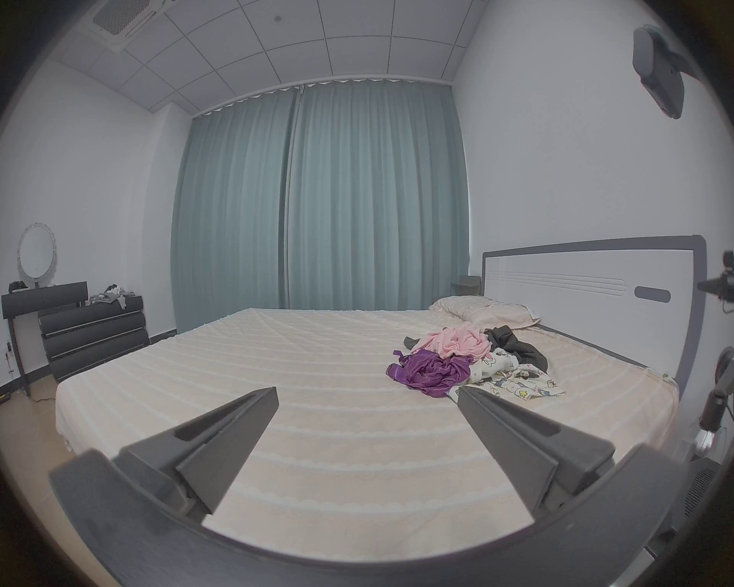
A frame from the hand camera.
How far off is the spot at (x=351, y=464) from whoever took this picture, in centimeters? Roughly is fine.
about 26 centimeters
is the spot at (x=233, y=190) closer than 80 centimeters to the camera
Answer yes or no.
no
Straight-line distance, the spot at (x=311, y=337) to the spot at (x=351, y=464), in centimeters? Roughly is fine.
about 68 centimeters
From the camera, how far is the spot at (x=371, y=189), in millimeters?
about 1678 millimeters
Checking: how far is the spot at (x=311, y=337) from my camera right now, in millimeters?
about 900 millimeters
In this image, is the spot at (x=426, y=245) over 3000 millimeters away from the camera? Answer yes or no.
no
